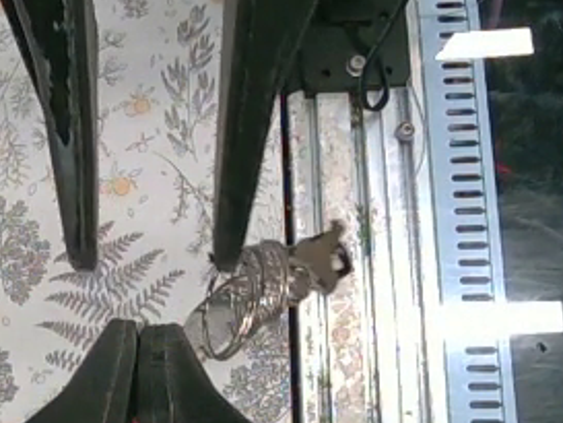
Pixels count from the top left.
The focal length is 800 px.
Is pixel 287,213 set back farther from the camera than pixel 170,360? Write 1 for yes and 0 for no.
1
Is pixel 549,300 more than 30 centimetres from where the picture was taken? Write 1 for yes and 0 for no.
1
Pixel 17,314 is how far from the camera?
50.9 centimetres
How far is pixel 401,161 from where the picture was taken?
54.5 centimetres
What's the 3D distance pixel 287,213 to pixel 549,300?
17.1 centimetres
If you stretched a string from pixel 170,360 straight to pixel 17,314, how long would it be?
42.6 centimetres
